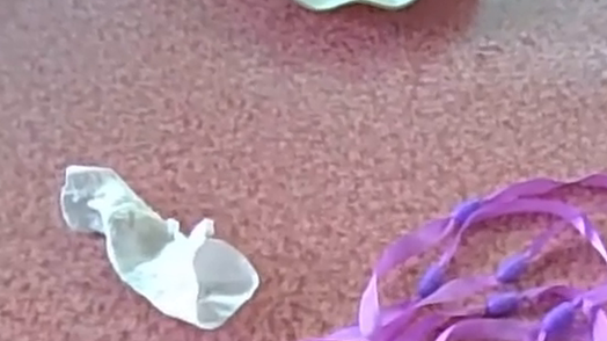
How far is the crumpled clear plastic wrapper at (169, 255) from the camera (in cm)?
37.2
